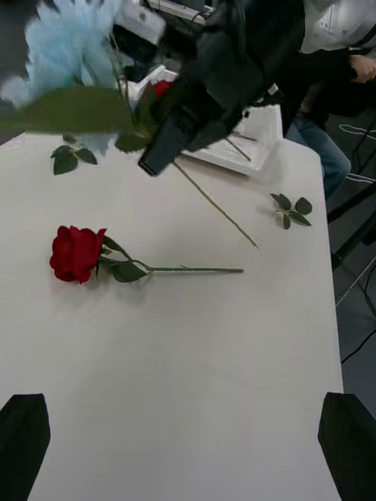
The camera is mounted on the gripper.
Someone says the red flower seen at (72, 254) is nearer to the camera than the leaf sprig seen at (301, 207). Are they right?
Yes.

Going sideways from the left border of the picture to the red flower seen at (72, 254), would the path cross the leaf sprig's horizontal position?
No.

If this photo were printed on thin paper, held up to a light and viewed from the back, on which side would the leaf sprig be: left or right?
Left.

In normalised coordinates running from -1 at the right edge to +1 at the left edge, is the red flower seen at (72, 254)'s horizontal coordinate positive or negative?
Positive.

